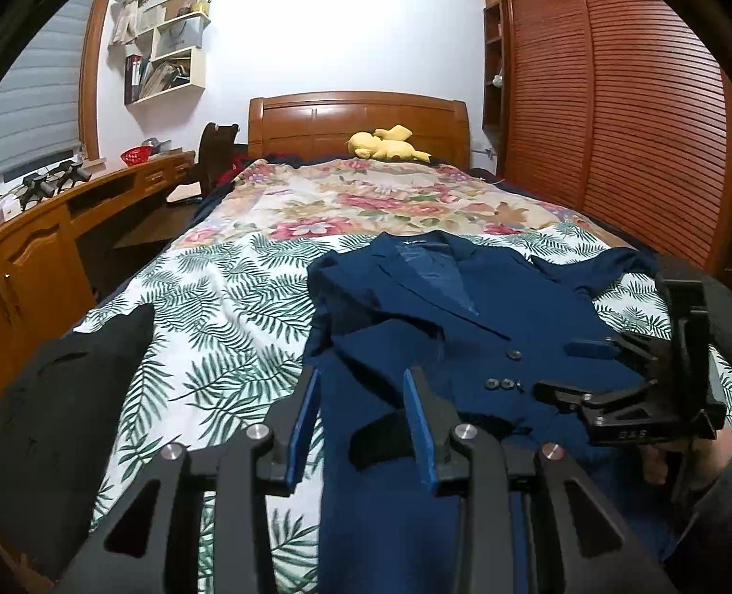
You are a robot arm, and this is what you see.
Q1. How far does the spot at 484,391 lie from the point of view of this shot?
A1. approx. 24.3 centimeters

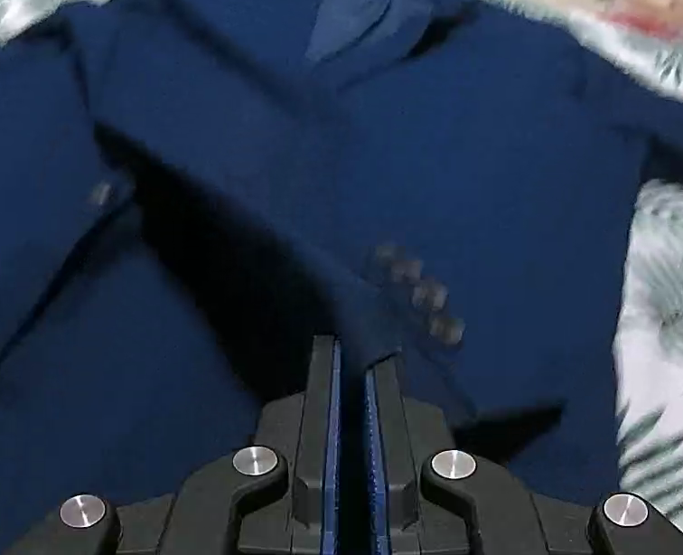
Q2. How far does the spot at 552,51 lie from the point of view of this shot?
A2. approx. 40.4 centimeters

